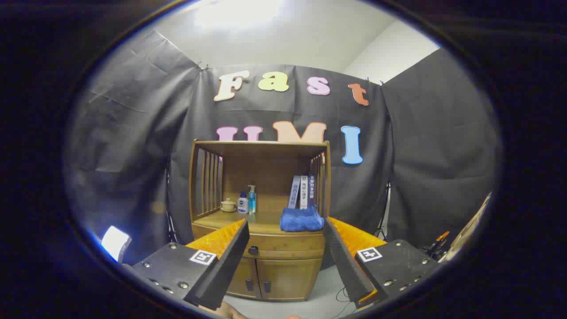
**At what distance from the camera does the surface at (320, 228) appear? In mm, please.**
482 millimetres

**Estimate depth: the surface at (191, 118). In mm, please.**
811 millimetres

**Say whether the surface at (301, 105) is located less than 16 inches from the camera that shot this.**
nope

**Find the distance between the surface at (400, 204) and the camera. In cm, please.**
86.7 centimetres

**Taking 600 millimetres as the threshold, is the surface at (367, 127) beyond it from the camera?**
yep

